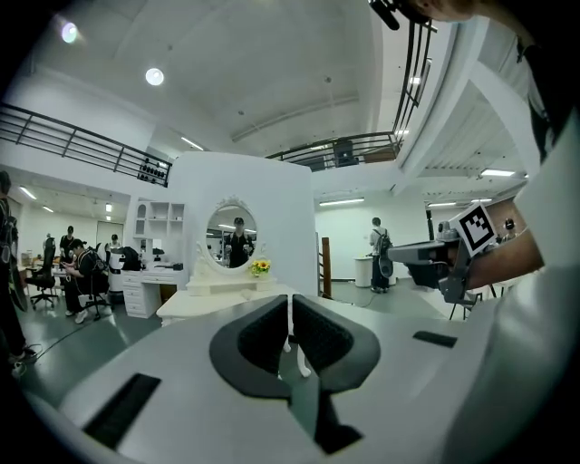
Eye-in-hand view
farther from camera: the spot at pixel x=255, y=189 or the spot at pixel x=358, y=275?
spot at pixel x=358, y=275

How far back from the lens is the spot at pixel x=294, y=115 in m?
4.26

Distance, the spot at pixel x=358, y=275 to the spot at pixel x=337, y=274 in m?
0.70

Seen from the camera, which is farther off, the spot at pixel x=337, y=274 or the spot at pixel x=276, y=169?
spot at pixel x=337, y=274

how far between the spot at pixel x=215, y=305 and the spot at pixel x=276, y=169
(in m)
1.58

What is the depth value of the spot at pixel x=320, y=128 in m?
4.98

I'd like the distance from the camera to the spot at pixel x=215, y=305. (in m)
0.75

